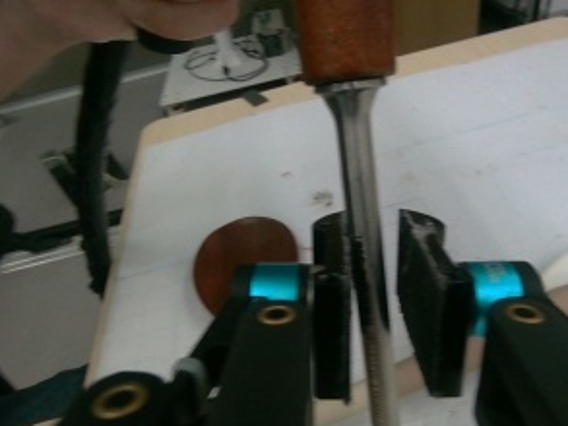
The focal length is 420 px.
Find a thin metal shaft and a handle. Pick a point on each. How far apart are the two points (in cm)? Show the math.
Thin metal shaft: at (349, 95), depth ≈ 7.1 cm
Handle: at (344, 26), depth ≈ 6.5 cm
Difference in the image plane ≈ 0.9 cm
Depth difference = 7.1 - 6.5 = 0.6 cm
Straight-line distance = √(difference in the image plane² + depth difference²) = √(0.9² + 0.6²) = 1.1 cm
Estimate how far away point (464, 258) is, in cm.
27.7
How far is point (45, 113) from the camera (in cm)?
226.8
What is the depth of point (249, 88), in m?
1.931
